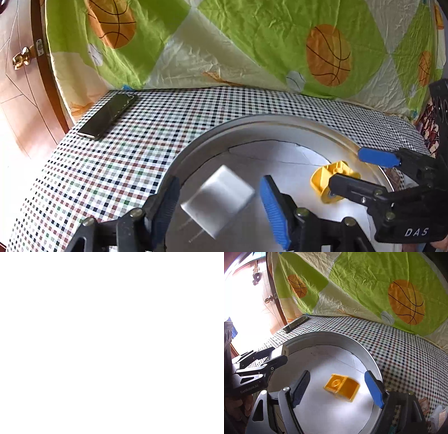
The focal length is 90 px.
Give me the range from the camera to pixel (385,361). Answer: Around 20.4 centimeters.
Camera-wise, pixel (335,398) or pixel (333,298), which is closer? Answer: Pixel (335,398) sits closer.
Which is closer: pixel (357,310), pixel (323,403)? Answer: That's pixel (323,403).
